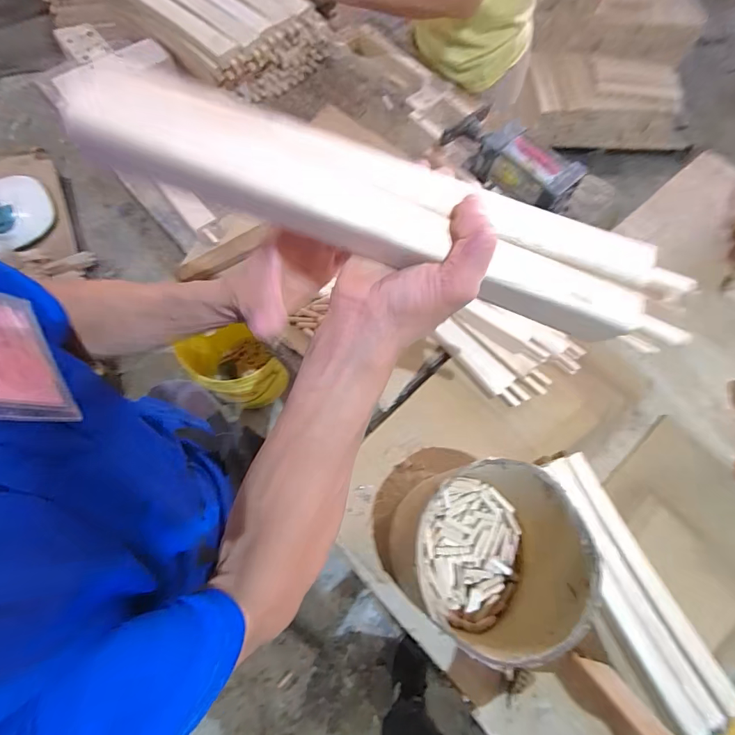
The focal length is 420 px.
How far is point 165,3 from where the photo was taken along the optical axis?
2.767ft

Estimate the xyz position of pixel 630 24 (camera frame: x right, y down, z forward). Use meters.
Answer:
(1.144, -1.489, 1.837)

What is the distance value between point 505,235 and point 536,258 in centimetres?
2.7

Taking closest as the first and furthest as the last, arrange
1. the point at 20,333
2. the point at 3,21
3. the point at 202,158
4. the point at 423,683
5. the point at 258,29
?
1. the point at 202,158
2. the point at 20,333
3. the point at 258,29
4. the point at 423,683
5. the point at 3,21

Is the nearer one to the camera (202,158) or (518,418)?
(202,158)

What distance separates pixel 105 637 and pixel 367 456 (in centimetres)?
46.8

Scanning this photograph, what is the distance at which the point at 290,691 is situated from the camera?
1189 millimetres

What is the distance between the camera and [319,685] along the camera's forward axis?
119.9 cm

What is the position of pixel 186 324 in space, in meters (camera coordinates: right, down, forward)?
(-0.175, -0.042, 0.411)

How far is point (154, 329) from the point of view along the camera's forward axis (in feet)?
1.373

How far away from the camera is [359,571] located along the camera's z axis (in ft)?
2.032

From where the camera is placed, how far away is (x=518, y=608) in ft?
1.946

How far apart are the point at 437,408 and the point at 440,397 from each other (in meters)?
0.020

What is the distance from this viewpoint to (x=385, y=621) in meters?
1.248

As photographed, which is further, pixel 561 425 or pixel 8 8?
pixel 8 8

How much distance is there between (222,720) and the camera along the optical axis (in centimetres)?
115.0

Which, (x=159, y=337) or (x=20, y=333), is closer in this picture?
(x=20, y=333)

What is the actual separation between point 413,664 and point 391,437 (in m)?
0.880

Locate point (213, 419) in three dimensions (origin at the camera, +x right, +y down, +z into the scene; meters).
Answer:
(-0.236, 0.079, 0.648)

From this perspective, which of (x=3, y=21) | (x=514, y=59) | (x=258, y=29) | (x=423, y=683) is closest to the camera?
(x=258, y=29)

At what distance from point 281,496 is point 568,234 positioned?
0.877 feet

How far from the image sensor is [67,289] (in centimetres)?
41.8

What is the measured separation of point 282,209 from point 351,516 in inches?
19.70
